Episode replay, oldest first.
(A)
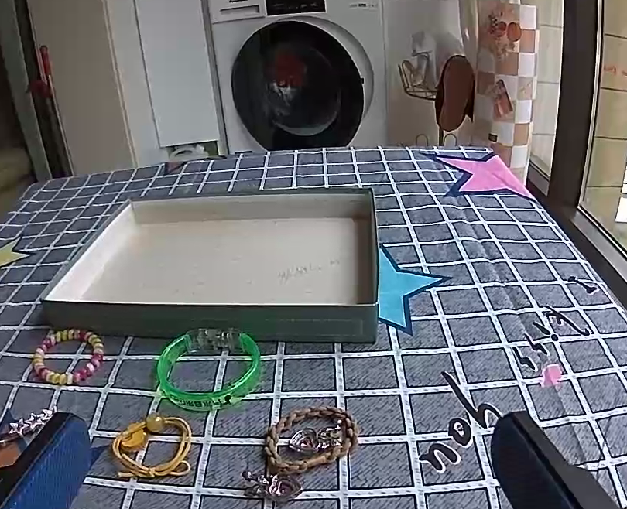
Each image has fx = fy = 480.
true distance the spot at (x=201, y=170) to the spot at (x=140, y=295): 32.2 cm
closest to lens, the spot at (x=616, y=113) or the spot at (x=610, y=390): the spot at (x=610, y=390)
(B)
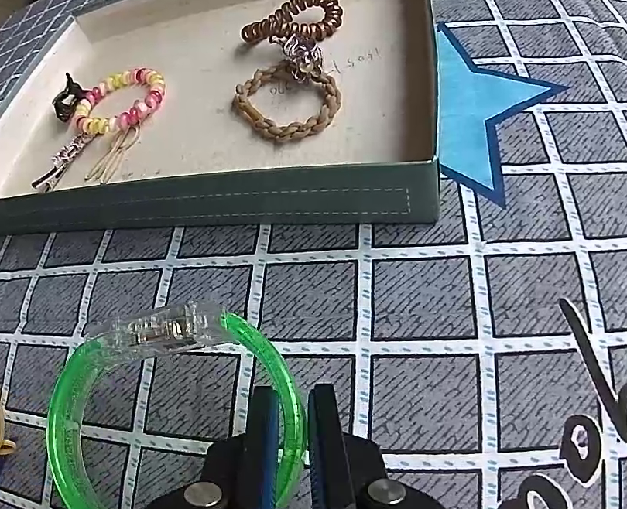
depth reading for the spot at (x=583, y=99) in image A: 115.5 cm
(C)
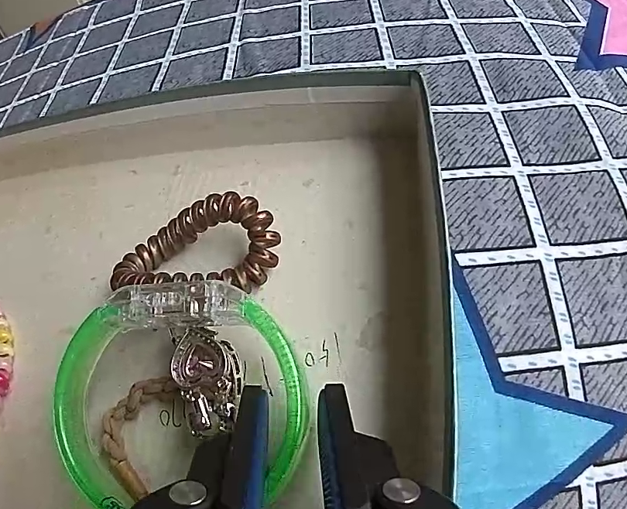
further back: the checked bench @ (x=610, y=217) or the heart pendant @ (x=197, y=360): the checked bench
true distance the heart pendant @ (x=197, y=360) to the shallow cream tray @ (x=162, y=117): 11.3 cm
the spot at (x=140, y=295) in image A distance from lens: 42.2 cm
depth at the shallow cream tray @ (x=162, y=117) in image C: 19.4 cm
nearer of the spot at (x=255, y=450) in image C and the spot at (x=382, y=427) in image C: the spot at (x=255, y=450) in image C
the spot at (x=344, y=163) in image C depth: 19.0 cm
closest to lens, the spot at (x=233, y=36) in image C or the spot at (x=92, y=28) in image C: the spot at (x=233, y=36) in image C
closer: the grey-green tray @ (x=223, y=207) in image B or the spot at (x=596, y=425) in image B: the spot at (x=596, y=425) in image B
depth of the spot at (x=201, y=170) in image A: 69.7 cm
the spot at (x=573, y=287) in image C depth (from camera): 14.9 cm
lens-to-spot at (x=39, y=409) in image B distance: 18.3 cm
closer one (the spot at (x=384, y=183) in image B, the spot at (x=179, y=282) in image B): the spot at (x=384, y=183) in image B
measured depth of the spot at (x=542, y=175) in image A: 147.5 cm
